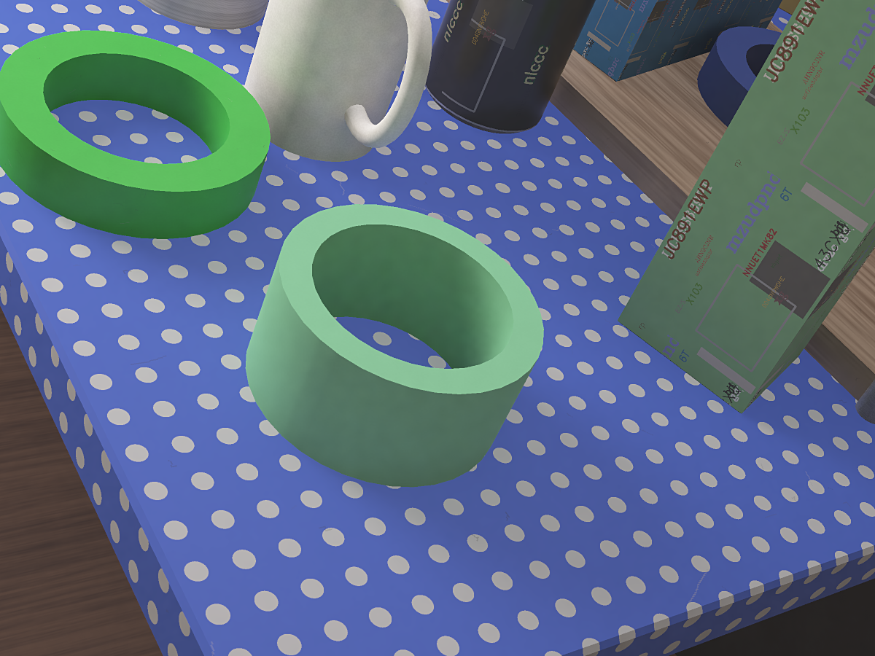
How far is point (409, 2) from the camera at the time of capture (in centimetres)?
54.1

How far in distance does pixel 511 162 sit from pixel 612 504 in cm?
22.0

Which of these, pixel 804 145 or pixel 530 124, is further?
pixel 530 124

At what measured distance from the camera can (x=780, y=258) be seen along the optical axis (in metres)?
0.533

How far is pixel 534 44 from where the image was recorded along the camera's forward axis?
639mm

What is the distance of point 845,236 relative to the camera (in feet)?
1.684

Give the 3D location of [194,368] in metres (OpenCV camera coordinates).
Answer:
(-0.088, 0.015, 0.480)

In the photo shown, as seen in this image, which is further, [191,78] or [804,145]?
[191,78]

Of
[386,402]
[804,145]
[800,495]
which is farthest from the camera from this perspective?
[800,495]

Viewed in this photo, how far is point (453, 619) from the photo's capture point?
43.5 centimetres

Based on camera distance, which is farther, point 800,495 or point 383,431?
point 800,495

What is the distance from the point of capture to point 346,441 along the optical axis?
1.499ft

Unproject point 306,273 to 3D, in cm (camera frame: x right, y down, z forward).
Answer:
(-4.6, -1.9, 46.3)

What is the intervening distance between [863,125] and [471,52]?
217 mm

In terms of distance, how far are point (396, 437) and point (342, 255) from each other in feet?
0.274

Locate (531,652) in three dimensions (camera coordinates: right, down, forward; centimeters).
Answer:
(3.1, 10.6, 43.6)

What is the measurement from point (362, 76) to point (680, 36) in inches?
9.73

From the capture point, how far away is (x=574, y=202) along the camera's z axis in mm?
652

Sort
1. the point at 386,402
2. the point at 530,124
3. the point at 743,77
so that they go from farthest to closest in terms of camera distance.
the point at 743,77 > the point at 530,124 > the point at 386,402

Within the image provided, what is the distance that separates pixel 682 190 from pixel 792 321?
0.142 metres

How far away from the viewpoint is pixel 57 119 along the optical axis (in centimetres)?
56.1

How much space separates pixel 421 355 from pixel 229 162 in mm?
111

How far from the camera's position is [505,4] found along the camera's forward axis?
2.059 ft
